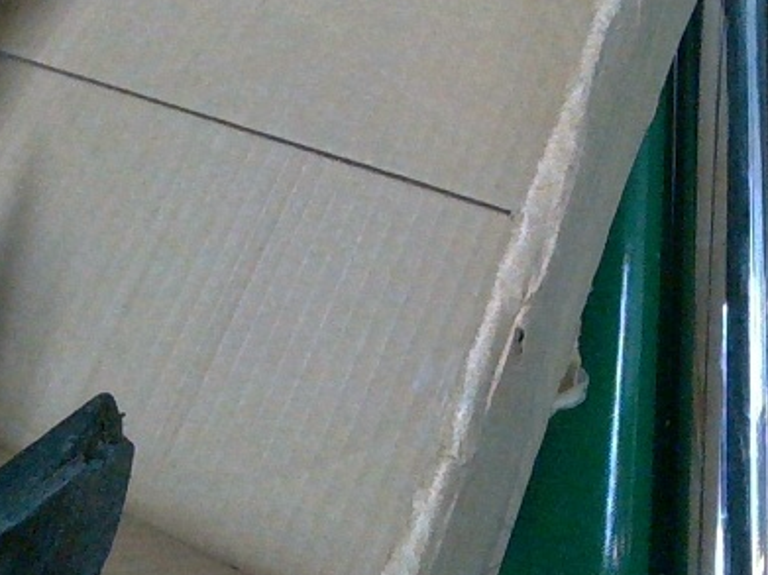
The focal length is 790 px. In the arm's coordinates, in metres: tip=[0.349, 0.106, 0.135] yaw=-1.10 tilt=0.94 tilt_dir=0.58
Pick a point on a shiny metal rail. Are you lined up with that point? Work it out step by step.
Shiny metal rail: at (759, 252)
Going straight down, the gripper lands at: (448, 424)
Error right in the image ≈ 0.107 m
Error up in the image ≈ 0.099 m
Image right, in the arm's axes = (cos(yaw), sin(yaw)) = (cos(-1.10), sin(-1.10)) = (0.454, -0.891)
Image up, in the arm's axes = (-sin(yaw), cos(yaw)) = (0.891, 0.454)
Move = error right × image right + error up × image up = 0.107 × (0.454, -0.891) + 0.099 × (0.891, 0.454) = (0.137, -0.050) m
New position = tip + move = (0.349, 0.106) + (0.137, -0.050) = (0.486, 0.056) m
Distance to move = √(0.137² + (-0.050)²) = 0.146 m
Lined up (within 0.02 m)? 0.146 ≥ 0.02, so no
